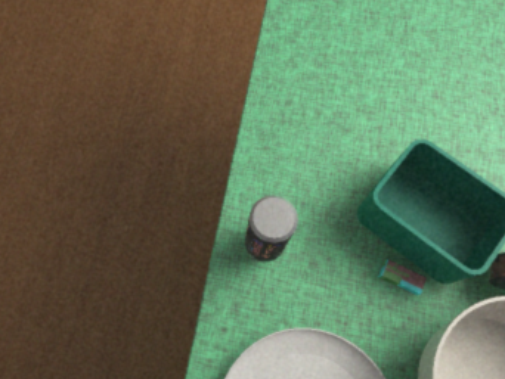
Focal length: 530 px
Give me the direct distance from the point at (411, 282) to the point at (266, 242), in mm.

216 mm

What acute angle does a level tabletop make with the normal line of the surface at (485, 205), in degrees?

0°

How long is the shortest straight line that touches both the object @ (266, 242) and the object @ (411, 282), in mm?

123 mm

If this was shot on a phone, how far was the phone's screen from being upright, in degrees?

72°

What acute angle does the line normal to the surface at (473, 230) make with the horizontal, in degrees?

89°

